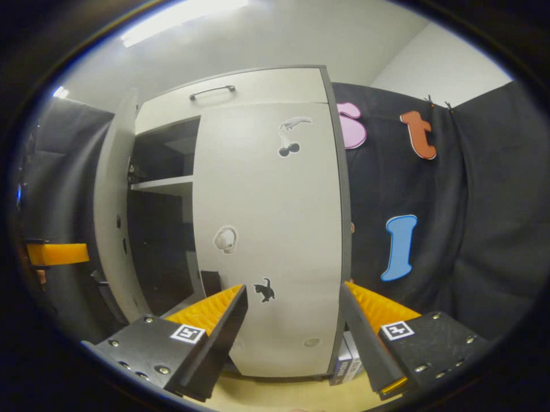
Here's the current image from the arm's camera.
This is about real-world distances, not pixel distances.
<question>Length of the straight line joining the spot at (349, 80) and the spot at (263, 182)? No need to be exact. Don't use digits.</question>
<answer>two hundred twenty-nine centimetres</answer>
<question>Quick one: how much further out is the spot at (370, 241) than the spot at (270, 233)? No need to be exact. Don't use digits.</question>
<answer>thirty centimetres</answer>
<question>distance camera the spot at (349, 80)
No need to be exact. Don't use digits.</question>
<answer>one hundred fifty-nine centimetres</answer>
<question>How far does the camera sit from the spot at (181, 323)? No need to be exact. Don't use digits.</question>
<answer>eight centimetres</answer>
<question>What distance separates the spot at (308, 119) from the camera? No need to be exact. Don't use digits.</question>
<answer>thirty centimetres</answer>
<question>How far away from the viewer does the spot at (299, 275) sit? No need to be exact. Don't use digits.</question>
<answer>twenty-eight centimetres</answer>
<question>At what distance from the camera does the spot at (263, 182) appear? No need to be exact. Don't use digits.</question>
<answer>thirty centimetres</answer>
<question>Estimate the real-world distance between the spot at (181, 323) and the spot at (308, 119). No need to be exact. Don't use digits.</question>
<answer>thirty-seven centimetres</answer>
